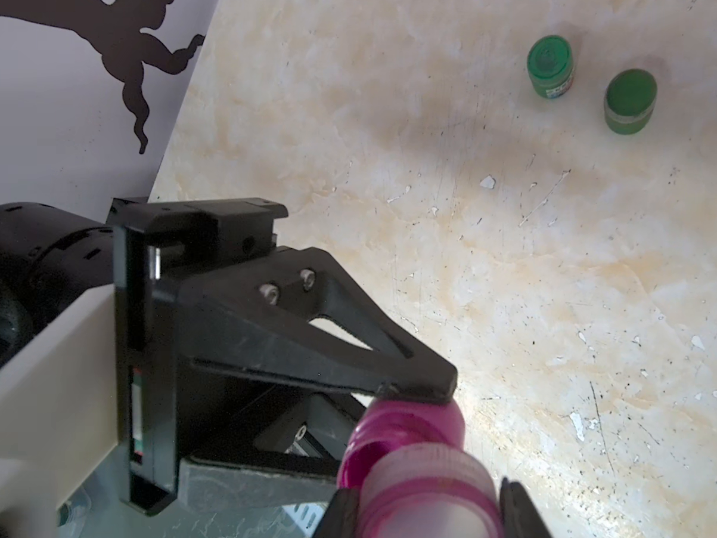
What's the camera depth reading for the point at x=238, y=217, in cm?
Close to 14.4 cm.
Depth comparison between the point at x=539, y=252 and the point at x=146, y=420: which is farther?
The point at x=539, y=252, by depth.
Which is closer to where the photo was taken from, the point at x=478, y=209 or the point at x=660, y=397?
It's the point at x=660, y=397.
Work out how far the point at x=238, y=217 is from the point at x=207, y=48. I need it in cm.
Roughly 51.8 cm in a straight line.
